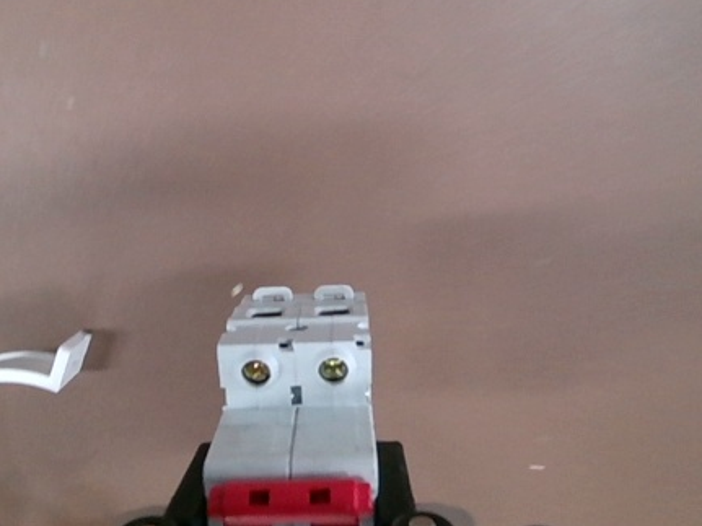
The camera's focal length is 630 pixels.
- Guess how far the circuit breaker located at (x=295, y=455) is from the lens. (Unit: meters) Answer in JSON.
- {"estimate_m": 0.139}
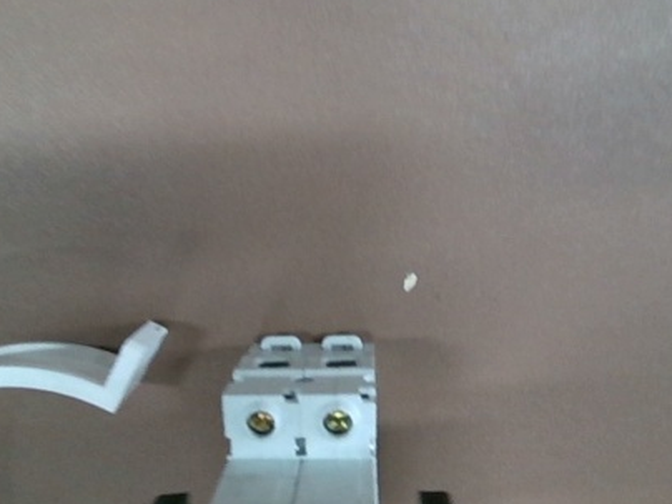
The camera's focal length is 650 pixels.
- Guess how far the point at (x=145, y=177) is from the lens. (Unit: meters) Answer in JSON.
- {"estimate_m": 0.186}
